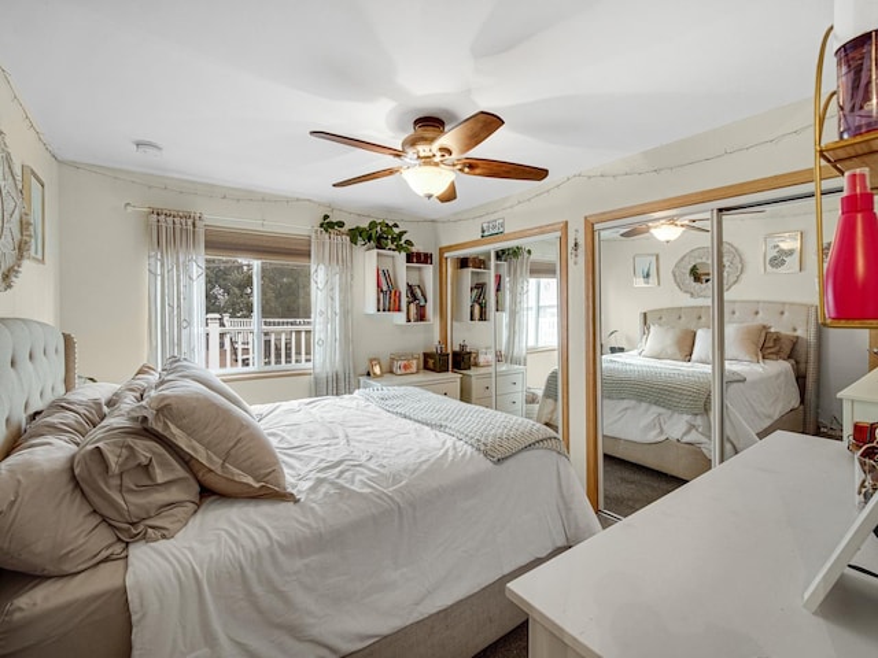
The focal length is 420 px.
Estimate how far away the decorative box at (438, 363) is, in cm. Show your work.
Edges: (423, 362), (449, 362)
Physical size: about 27.8 cm
Apparent size = 449 - 423 = 26 px
Distance from the camera = focal length * physical size / apparent size = 420 * 27.8 / 26 = 449.1 cm
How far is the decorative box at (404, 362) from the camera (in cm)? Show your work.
Edges: (389, 363), (419, 363)
Physical size: about 30.2 cm
Apparent size = 419 - 389 = 30 px
Distance from the camera = focal length * physical size / apparent size = 420 * 30.2 / 30 = 422.8 cm
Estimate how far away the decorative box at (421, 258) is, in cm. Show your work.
Edges: (405, 256), (433, 258)
Physical size: about 28.7 cm
Apparent size = sqrt((433 - 405)^2 + (258 - 256)^2) = 28 px
Distance from the camera = focal length * physical size / apparent size = 420 * 28.7 / 28 = 430.5 cm
